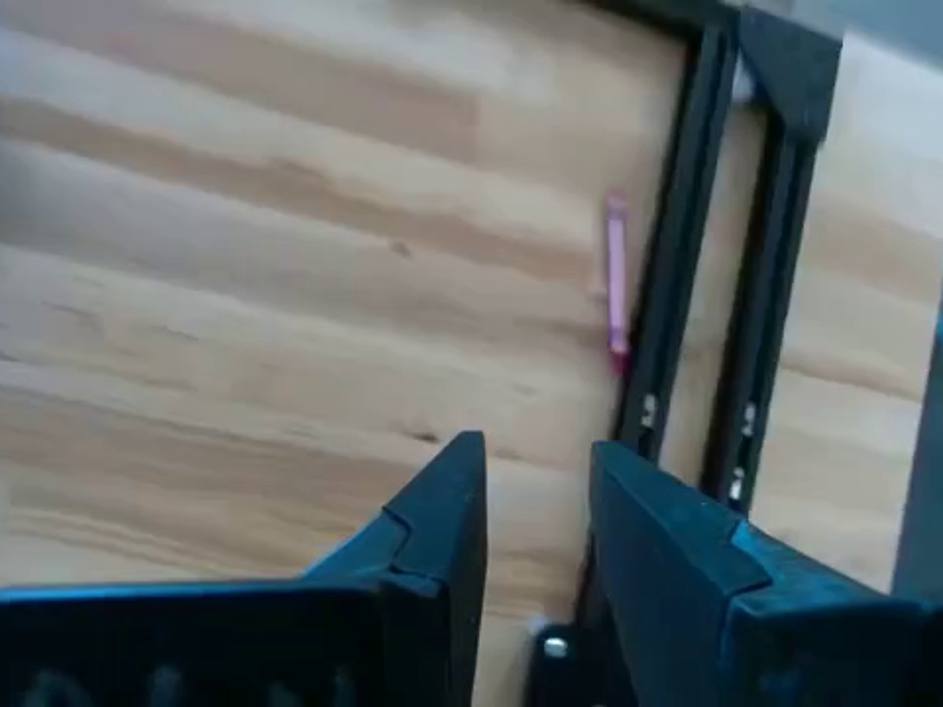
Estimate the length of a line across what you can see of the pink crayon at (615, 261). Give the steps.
Actual size: about 9.3 cm
Opposite edges: (613, 193), (619, 375)
Apparent size = sqrt((619 - 613)^2 + (375 - 193)^2) = 182 px
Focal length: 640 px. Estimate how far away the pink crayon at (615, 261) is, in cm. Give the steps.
Depth = focal length * actual size / apparent size = 640 * 9.3 / 182 = 32.7 cm
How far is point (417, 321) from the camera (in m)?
0.30
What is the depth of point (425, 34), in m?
0.31
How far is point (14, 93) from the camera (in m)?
0.27
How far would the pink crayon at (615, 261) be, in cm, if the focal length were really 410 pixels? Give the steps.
Depth = focal length * actual size / apparent size = 410 * 9.3 / 182 = 21.0 cm
